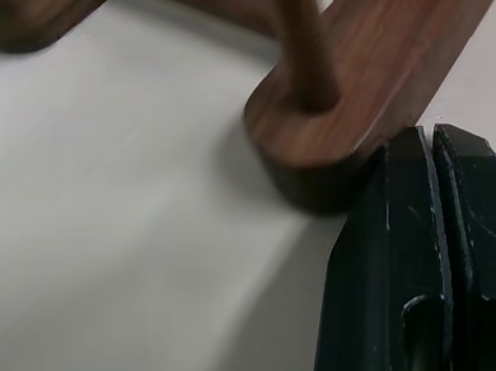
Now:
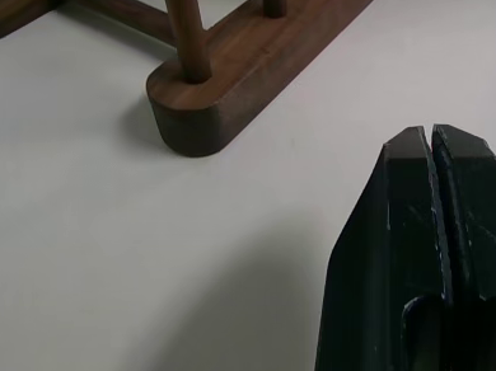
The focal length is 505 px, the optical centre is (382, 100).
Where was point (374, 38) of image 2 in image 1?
out of view
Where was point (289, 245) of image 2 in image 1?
hidden
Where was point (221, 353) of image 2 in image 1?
out of view
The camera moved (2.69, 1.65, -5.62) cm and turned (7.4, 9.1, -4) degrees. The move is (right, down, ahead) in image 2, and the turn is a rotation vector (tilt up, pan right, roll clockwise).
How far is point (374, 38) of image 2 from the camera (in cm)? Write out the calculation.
Same point in image 1: out of view, so can't triangulate
Depth by eye ≈ 19.2 cm
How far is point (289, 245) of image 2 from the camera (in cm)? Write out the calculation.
Same point in image 1: hidden, so can't triangulate
Depth by eye ≈ 12.6 cm
